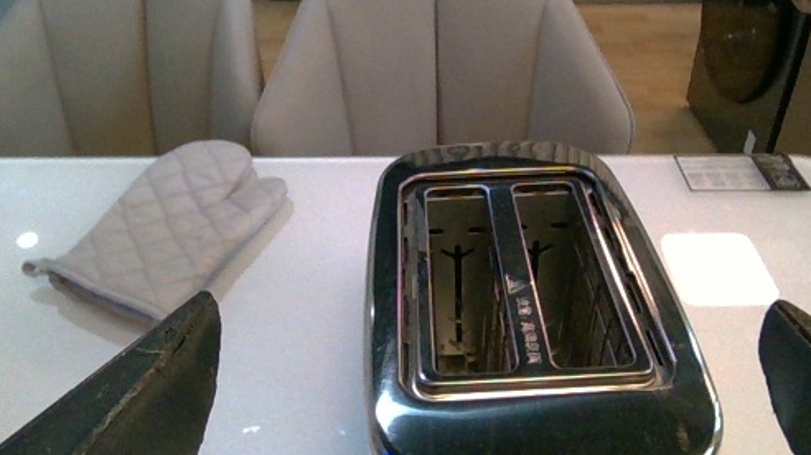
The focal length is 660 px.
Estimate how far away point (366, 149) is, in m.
0.925
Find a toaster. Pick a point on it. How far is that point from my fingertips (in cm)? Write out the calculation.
Where the fingertips would meet: at (486, 319), depth ~ 10.0 cm
Toaster: at (541, 427), depth ~ 26.0 cm
Forward = object depth - fingertip depth = 26.0 - 10.0 = 16.0 cm
Right of the fingertips ~ 3.5 cm
Down from the fingertips ~ 7.9 cm
Distance = sqrt(forward**2 + right**2 + down**2) = sqrt(16.0**2 + 3.5**2 + 7.9**2) = 18.2 cm
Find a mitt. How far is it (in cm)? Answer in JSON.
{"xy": [164, 225], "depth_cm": 63.6}
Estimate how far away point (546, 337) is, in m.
0.302
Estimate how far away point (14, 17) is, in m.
0.940
